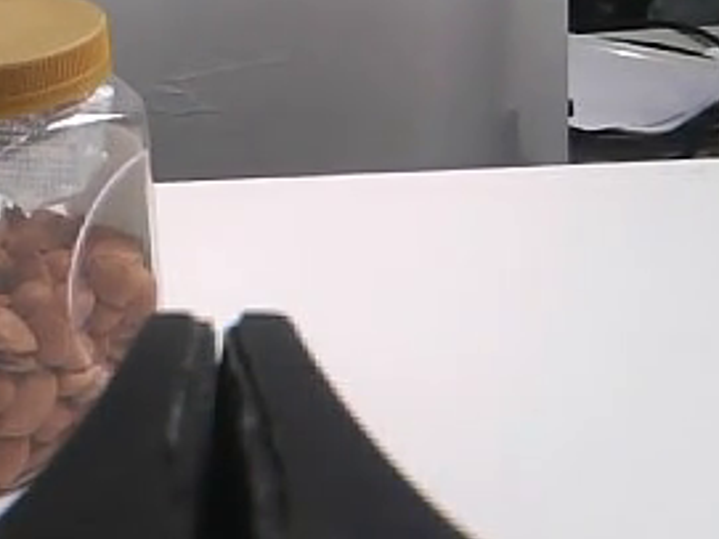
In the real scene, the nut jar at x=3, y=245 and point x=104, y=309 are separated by 5 cm, point to point.
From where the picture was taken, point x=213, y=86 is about 96 cm away.
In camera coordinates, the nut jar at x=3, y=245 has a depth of 44 cm.
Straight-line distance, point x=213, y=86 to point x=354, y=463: 89 cm.
